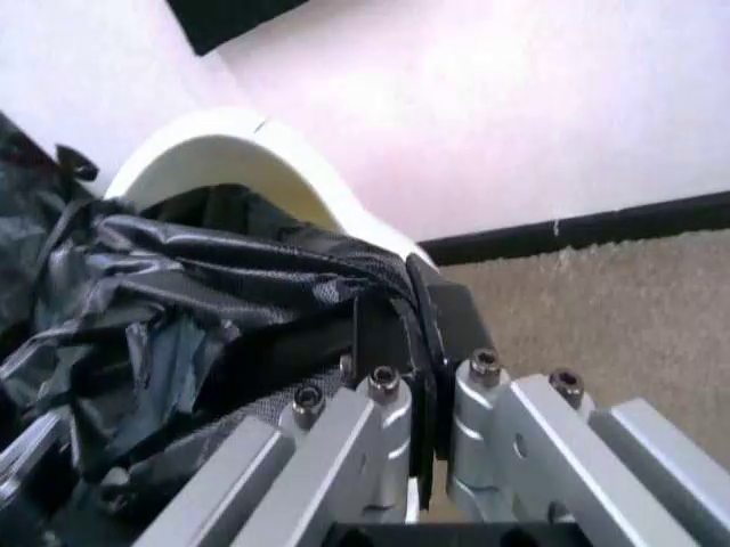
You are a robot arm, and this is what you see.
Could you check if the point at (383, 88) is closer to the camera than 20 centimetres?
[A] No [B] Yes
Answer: A
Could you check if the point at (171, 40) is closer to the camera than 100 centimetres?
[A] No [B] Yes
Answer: B
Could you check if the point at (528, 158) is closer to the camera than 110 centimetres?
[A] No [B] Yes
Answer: B
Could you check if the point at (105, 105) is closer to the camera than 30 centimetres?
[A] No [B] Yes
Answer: A
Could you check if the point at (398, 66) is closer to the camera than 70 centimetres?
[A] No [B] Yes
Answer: B
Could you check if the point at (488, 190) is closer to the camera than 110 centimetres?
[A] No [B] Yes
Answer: B
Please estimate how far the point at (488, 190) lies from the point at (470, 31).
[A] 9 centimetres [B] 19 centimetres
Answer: B
